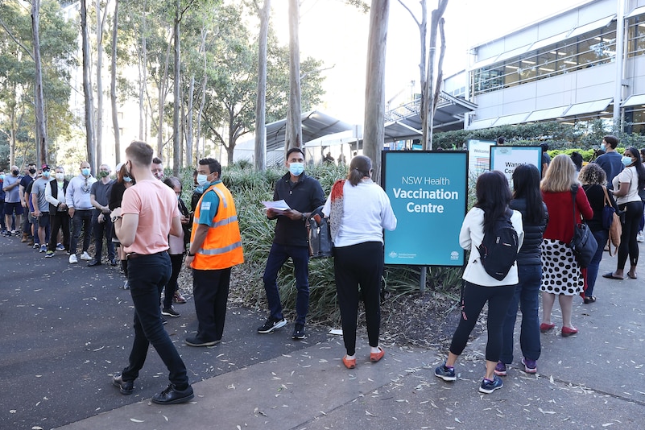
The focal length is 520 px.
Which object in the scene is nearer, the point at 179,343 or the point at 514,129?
the point at 179,343

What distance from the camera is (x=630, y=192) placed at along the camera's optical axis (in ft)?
25.1

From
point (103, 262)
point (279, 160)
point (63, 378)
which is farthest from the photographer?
point (279, 160)

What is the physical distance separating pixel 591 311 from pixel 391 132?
22.3 m

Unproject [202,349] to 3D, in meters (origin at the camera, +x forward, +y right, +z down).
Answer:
(5.41, -1.24, 1.39)

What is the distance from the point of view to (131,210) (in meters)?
3.96

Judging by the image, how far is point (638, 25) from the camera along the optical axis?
2466cm

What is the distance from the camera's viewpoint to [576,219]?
5.41m

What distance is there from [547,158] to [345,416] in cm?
770

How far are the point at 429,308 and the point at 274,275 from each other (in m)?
1.91

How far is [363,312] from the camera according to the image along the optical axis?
6344mm

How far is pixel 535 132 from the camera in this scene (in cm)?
2620

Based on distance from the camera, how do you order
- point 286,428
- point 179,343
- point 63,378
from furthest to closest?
1. point 179,343
2. point 63,378
3. point 286,428

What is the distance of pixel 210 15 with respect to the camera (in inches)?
713

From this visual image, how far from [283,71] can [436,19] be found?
23348 millimetres

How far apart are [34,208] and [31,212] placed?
0.40 meters

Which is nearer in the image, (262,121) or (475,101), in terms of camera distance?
(262,121)

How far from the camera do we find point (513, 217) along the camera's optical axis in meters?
4.24

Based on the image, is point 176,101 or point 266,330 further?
point 176,101

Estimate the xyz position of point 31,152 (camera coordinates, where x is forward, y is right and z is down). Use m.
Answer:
(55.67, -31.13, -6.66)

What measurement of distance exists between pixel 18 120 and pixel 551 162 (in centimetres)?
4762

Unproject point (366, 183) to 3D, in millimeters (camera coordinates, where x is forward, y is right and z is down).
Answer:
(4895, 413, -289)

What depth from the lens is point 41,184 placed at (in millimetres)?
11668
